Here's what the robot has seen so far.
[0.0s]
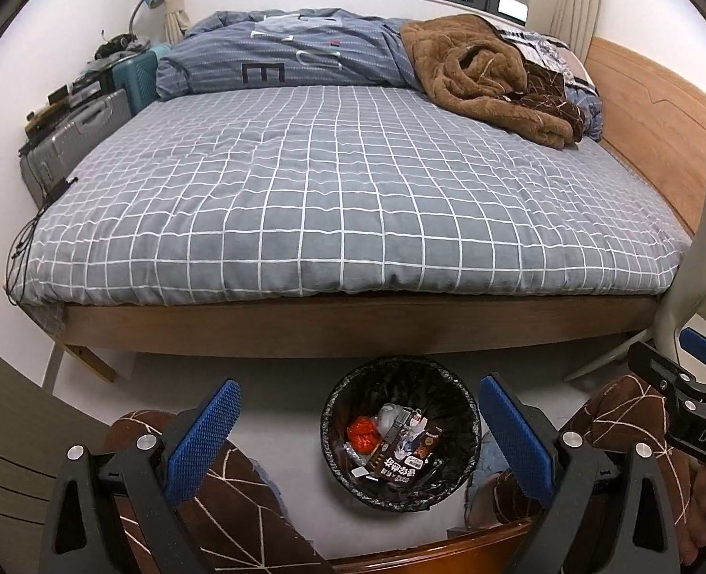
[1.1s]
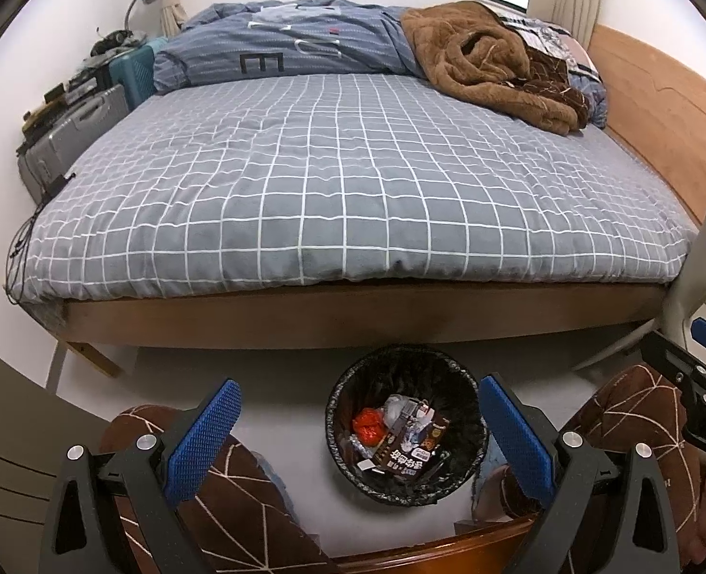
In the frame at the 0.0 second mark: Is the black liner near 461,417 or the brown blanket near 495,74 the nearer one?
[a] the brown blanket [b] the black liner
[b] the black liner

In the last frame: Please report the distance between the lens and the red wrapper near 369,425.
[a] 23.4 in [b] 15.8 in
[a] 23.4 in

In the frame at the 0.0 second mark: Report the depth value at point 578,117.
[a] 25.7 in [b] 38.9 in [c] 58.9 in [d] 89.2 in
[a] 25.7 in

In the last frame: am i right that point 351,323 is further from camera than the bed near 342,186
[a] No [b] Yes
[b] Yes

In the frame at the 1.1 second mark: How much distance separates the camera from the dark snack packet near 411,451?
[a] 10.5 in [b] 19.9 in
[b] 19.9 in

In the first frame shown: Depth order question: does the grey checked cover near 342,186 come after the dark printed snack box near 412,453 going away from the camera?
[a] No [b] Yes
[a] No

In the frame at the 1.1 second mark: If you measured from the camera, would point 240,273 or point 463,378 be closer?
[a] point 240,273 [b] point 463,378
[a] point 240,273

